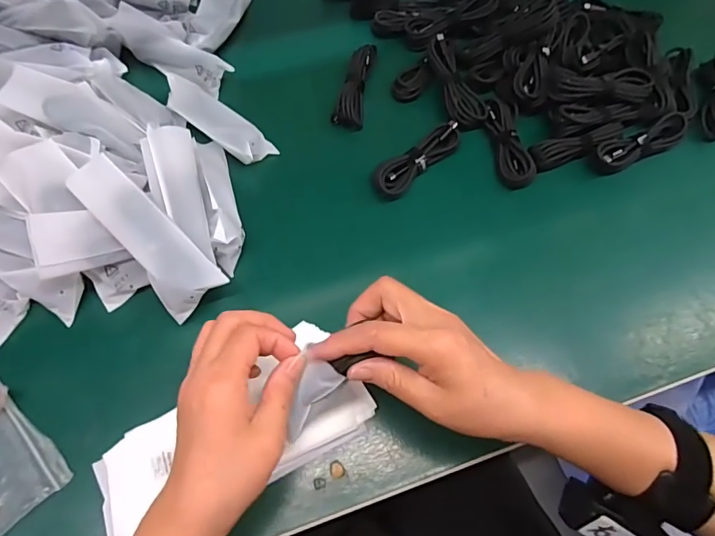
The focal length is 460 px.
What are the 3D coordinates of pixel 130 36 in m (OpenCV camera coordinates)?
(-0.264, -0.269, 0.501)

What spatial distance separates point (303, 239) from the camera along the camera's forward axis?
447 millimetres

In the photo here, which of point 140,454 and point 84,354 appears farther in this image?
point 84,354

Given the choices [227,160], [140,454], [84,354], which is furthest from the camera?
[227,160]

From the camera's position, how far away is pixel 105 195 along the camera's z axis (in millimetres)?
375

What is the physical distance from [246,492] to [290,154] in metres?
0.337

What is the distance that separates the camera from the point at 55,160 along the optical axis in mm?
379

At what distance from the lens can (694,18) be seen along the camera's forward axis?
0.740 m

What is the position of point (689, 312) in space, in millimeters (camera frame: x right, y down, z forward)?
(300, 39, 438)

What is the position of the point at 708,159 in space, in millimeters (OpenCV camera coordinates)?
(371, -117, 502)

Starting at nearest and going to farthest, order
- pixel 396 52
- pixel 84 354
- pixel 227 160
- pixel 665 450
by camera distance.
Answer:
pixel 665 450 → pixel 84 354 → pixel 227 160 → pixel 396 52

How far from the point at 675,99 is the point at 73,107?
0.626m

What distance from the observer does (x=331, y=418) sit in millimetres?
369

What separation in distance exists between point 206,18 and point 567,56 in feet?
1.354

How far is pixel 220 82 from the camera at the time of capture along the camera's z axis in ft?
1.687

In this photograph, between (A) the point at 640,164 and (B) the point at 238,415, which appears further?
(A) the point at 640,164

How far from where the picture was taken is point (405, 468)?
1.204 feet

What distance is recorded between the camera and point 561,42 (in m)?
0.520

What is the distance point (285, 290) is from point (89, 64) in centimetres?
32.8

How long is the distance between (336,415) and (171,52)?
43.2 centimetres

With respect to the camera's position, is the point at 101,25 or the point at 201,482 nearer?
the point at 201,482

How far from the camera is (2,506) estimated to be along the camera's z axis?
33.7 centimetres

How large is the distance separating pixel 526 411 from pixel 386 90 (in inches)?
15.23
